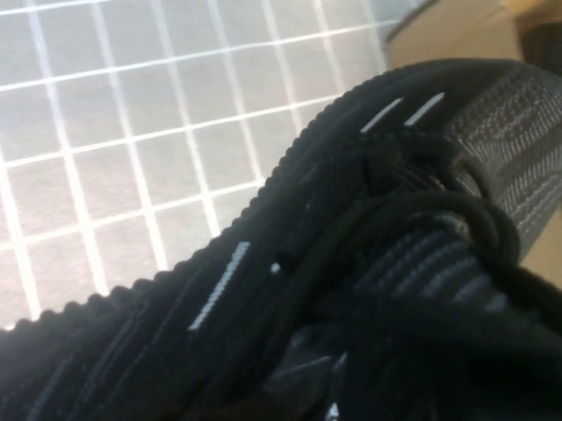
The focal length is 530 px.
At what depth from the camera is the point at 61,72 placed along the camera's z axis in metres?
0.344

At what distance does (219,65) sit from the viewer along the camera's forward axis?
0.375 meters

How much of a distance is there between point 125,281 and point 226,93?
0.147m

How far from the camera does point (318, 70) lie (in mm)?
395

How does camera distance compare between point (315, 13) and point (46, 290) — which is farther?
point (315, 13)

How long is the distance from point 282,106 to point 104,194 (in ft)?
0.458

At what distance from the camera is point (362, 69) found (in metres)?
0.406

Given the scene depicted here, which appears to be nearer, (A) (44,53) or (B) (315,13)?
(A) (44,53)

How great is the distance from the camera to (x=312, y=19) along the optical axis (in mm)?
399

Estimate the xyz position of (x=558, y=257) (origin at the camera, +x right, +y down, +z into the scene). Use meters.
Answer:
(0.212, 0.030, 0.398)

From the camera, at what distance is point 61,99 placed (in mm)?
342

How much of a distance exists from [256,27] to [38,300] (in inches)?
9.37

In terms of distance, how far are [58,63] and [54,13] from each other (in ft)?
0.112

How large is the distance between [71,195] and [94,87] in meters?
0.073

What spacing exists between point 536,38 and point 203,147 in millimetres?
272

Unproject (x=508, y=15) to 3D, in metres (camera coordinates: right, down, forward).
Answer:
(0.130, -0.112, 0.296)

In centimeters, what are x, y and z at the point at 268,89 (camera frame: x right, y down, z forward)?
(-0.4, -9.3, 38.3)

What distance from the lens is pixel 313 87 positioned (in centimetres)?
39.3

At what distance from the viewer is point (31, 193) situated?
1.083 feet

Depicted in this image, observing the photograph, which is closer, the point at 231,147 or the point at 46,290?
the point at 46,290

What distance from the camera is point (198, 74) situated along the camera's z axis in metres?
0.370
